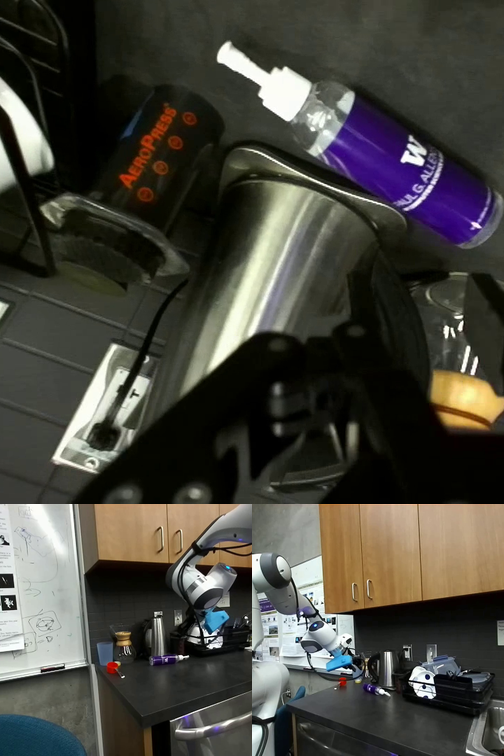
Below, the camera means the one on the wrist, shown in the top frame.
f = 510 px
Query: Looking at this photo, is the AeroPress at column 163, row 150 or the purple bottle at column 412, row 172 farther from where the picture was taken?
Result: The AeroPress.
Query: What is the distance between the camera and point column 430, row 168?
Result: 12.3 inches.
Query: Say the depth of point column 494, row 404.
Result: 16.5 inches.
